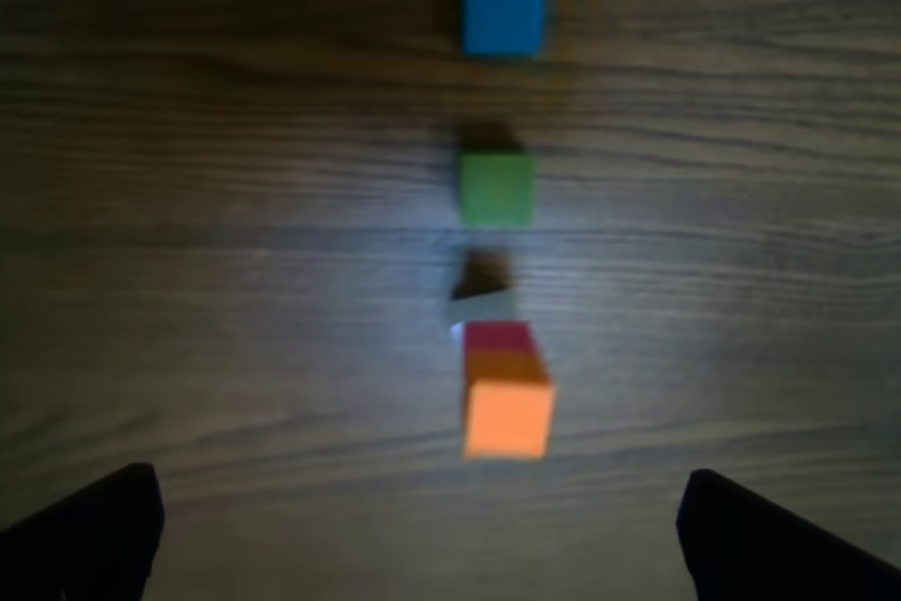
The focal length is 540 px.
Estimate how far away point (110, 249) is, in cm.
23.3
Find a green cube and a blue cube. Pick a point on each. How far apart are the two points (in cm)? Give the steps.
Green cube: pixel (498, 174), depth ≈ 19.0 cm
Blue cube: pixel (494, 39), depth ≈ 17.6 cm
Difference in the image plane ≈ 4.1 cm
Depth difference = 19.0 - 17.6 = 1.4 cm
Distance = √(difference in the image plane² + depth difference²) = √(4.1² + 1.4²) = 4.3 cm
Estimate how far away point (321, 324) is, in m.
0.242
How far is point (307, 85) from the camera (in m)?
0.208
